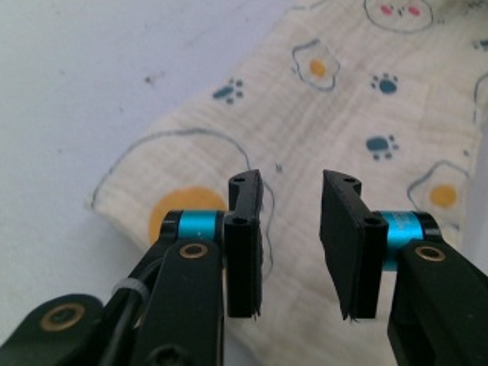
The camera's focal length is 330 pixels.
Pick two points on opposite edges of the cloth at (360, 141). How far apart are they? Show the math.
Real span ≈ 13.4 cm
Edges: (258, 48), (461, 232)
Apparent span = √((461 - 258)² + (232 - 48)²) = 274 px
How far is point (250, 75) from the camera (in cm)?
17.1
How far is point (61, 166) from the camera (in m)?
0.166
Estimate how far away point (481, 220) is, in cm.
14.9
